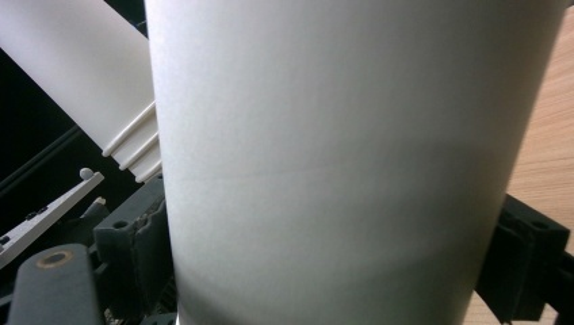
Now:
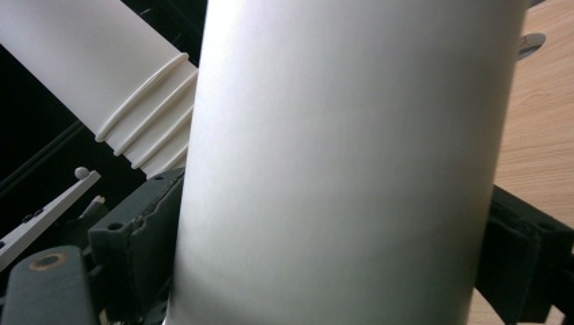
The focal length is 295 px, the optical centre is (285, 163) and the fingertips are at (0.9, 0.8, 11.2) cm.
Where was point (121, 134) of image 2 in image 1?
[127, 151]
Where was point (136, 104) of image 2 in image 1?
[139, 127]
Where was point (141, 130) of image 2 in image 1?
[146, 148]
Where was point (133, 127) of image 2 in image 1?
[138, 146]
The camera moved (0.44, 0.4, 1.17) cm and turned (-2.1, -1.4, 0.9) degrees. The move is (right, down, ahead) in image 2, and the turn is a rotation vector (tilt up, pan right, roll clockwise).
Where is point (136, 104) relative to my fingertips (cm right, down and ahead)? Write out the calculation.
Same point in image 1: (139, 127)
Lens distortion: small, but the shift is too small to rely on once the turn is undone
Depth by eye ≈ 17.5 cm
Right of the camera ≈ -9.0 cm
Down from the camera ≈ -3.5 cm
Offset = (right, down, depth) − fingertips = (-9.0, -3.5, 17.5) − (0.9, 0.8, 11.2) = (-9.9, -4.3, 6.3) cm
Would the fingertips close on that exact spot? no
